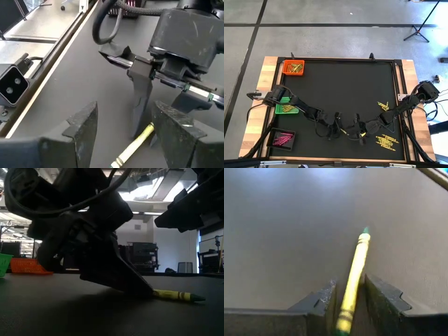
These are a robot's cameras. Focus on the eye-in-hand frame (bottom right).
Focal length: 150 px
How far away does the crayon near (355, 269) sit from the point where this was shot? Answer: 110 mm.
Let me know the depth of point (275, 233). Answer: 134 mm.
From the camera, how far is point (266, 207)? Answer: 153 mm.
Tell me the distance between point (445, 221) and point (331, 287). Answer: 140 mm.
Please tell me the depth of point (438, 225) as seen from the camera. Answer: 150 mm.
